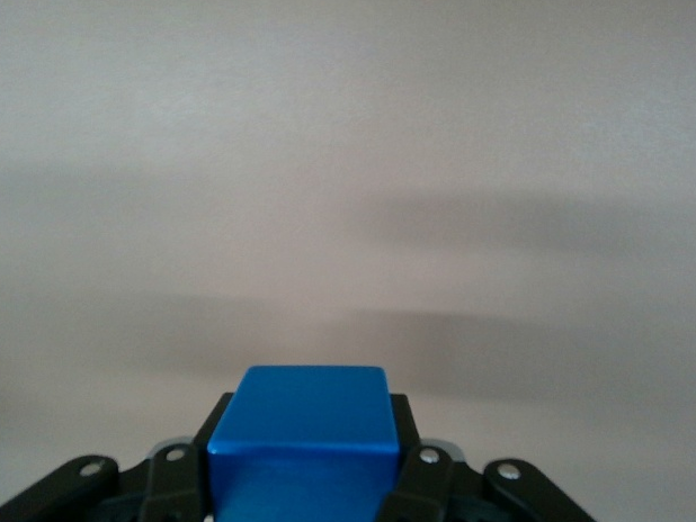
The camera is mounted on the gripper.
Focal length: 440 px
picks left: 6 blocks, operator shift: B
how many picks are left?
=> 6 blocks left
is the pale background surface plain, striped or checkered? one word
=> plain
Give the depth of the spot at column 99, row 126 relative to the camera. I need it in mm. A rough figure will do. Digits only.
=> 256
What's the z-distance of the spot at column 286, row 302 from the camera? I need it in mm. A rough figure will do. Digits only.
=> 276
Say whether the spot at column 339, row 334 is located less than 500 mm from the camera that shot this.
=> Yep
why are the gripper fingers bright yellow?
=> The gripper fingers are black, not yellow.
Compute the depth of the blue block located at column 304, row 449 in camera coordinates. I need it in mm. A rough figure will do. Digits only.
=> 112
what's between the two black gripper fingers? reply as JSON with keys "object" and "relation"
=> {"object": "blue block", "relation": "between the two black gripper fingers"}
